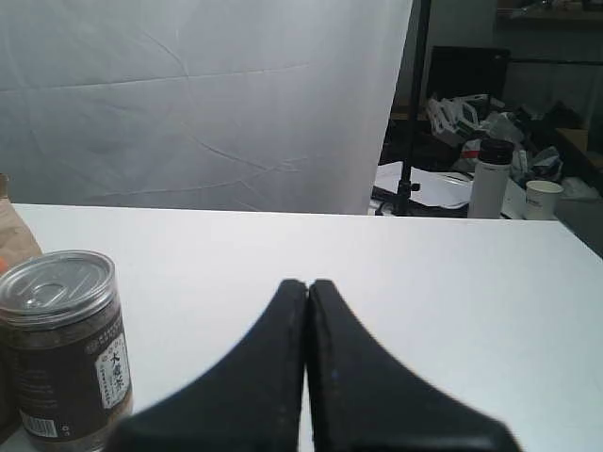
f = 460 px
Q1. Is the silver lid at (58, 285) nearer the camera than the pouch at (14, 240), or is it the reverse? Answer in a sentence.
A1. That's the silver lid.

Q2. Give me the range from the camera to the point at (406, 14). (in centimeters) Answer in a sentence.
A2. It's 94 centimetres away.

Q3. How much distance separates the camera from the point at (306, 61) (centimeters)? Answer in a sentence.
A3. The camera is 93 centimetres from the point at (306, 61).

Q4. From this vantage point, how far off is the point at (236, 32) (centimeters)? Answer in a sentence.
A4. Its depth is about 89 centimetres.

